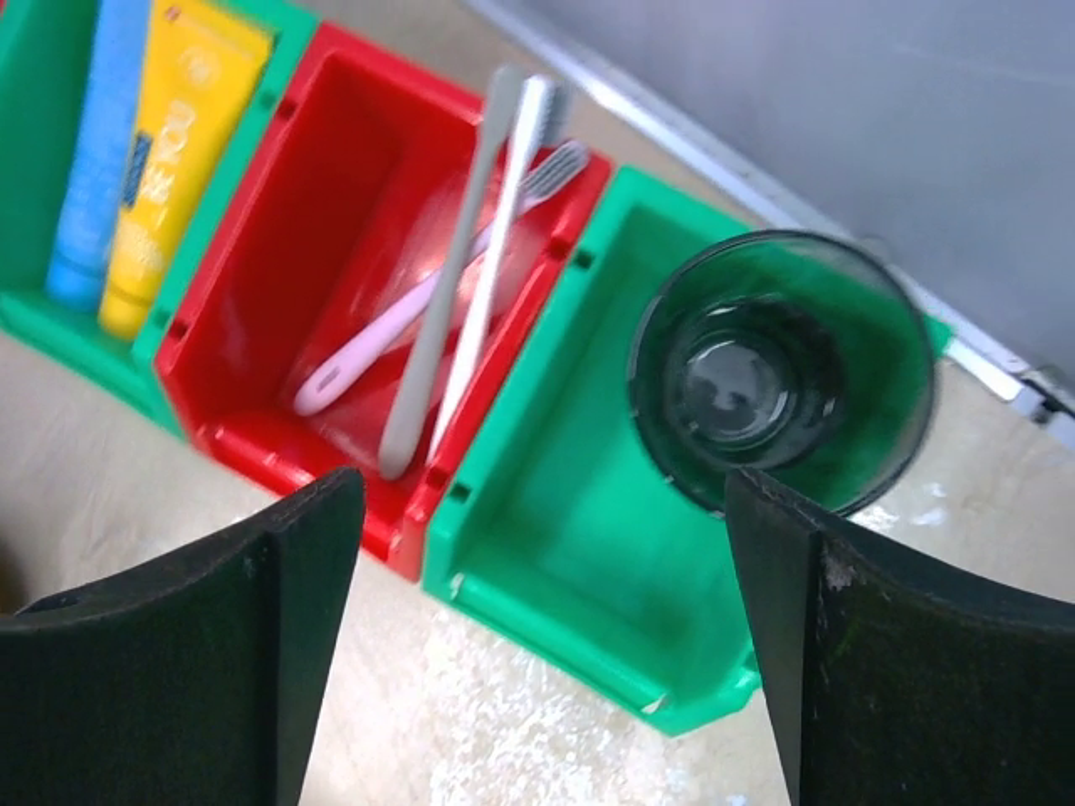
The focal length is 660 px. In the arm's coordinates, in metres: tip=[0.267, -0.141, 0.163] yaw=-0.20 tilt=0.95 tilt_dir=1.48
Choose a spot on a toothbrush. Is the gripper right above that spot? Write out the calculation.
Toothbrush: at (405, 423)
Going straight down, the gripper lands at: (600, 461)
Gap right in the picture: about -0.080 m
Gap up in the picture: about 0.016 m
Picture right, in the arm's axes = (cos(yaw), sin(yaw)) = (cos(-0.20), sin(-0.20)) = (0.980, -0.199)
Picture up, in the arm's axes = (-sin(yaw), cos(yaw)) = (0.199, 0.980)
Move = gap right * picture right + gap up * picture up = -0.080 * (0.980, -0.199) + 0.016 * (0.199, 0.980) = (-0.075, 0.032) m
New position = tip + move = (0.267, -0.141) + (-0.075, 0.032) = (0.192, -0.109) m
Distance to move = sqrt((-0.075)^2 + 0.032^2) = 0.082 m
Lined up (within 0.02 m)? 0.082 >= 0.02, so no
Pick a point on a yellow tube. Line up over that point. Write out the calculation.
Yellow tube: at (207, 57)
Going straight down, the gripper lands at: (600, 461)
Gap right in the picture: about -0.143 m
Gap up in the picture: about 0.159 m
Picture right, in the arm's axes = (cos(yaw), sin(yaw)) = (cos(-0.20), sin(-0.20)) = (0.980, -0.199)
Picture up, in the arm's axes = (-sin(yaw), cos(yaw)) = (0.199, 0.980)
Move = gap right * picture right + gap up * picture up = -0.143 * (0.980, -0.199) + 0.159 * (0.199, 0.980) = (-0.108, 0.184) m
New position = tip + move = (0.267, -0.141) + (-0.108, 0.184) = (0.159, 0.043) m
Distance to move = sqrt((-0.108)^2 + 0.184^2) = 0.213 m
Already lined up (within 0.02 m)? 0.213 >= 0.02, so no
